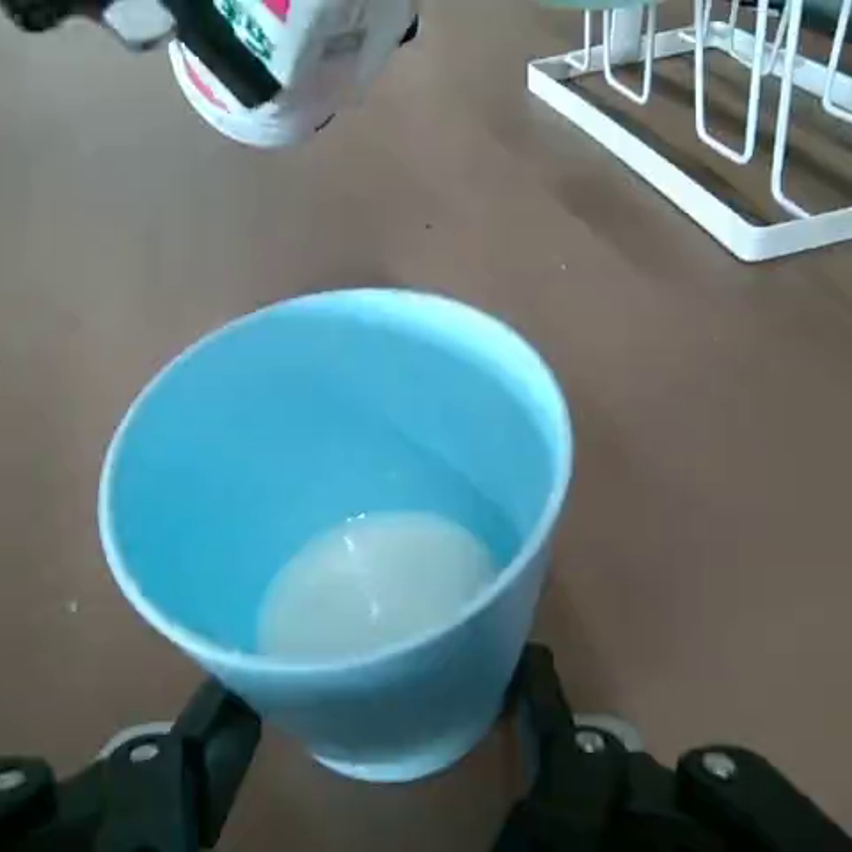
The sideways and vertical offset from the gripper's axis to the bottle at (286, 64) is 27 mm to the left and 143 mm up.
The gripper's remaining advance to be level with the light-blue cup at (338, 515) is 14 mm.
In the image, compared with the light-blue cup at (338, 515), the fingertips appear lower.
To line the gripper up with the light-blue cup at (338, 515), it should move 13 mm to the left and 32 mm up.
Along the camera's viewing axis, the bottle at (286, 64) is 171 mm out.
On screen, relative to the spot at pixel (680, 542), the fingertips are lower.
